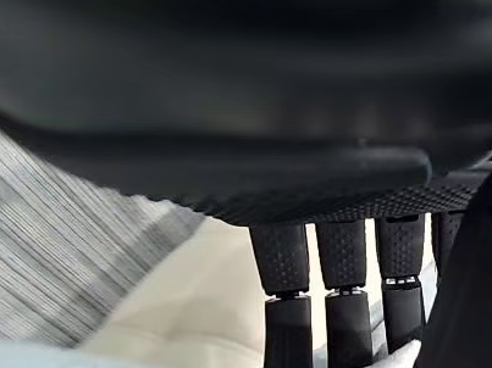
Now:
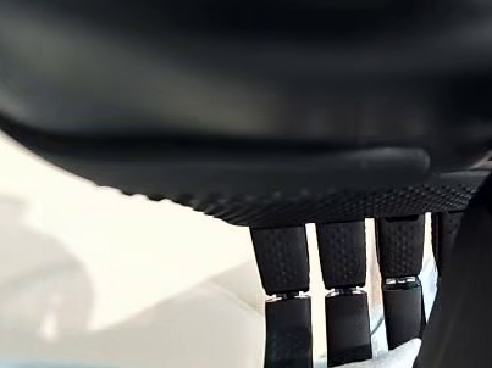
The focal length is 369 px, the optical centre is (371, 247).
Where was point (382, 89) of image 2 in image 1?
on the gripper
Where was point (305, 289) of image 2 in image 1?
on the gripper
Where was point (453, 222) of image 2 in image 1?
on the gripper
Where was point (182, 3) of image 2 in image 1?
on the gripper
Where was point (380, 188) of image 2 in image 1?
on the gripper
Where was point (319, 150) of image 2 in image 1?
on the gripper
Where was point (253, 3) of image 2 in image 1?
on the gripper
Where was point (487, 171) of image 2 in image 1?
on the gripper
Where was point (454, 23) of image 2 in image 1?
on the gripper
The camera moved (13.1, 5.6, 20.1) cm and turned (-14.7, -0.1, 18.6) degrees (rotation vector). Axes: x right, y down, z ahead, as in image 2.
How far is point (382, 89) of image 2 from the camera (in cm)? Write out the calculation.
In image 1: it moves with the camera, so can't triangulate
Depth by eye ≈ 5.3 cm
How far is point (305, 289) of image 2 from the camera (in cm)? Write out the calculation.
In image 1: it moves with the camera, so can't triangulate
Depth by eye ≈ 14.1 cm
